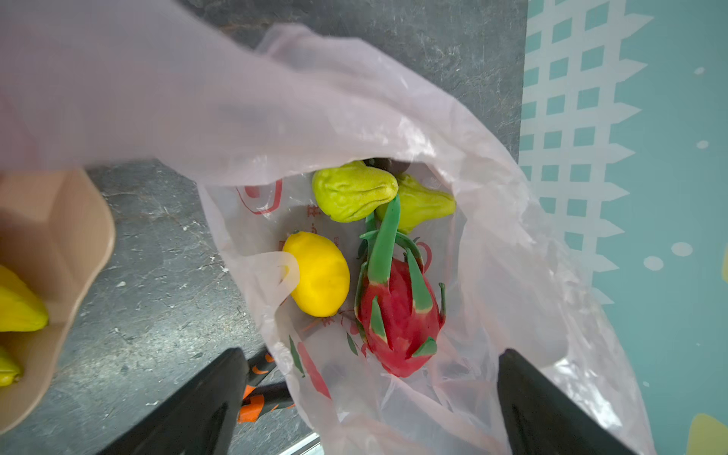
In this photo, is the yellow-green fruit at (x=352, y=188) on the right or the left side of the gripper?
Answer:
left
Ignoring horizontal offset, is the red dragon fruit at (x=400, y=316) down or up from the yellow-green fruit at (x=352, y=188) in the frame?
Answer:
down
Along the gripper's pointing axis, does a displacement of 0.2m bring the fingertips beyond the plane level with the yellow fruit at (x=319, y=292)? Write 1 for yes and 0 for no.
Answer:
1
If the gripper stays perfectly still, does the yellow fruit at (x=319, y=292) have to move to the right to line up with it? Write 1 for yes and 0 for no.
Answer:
1
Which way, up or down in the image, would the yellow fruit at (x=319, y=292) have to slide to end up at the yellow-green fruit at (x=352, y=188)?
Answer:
up
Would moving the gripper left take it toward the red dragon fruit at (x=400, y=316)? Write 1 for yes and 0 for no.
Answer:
0
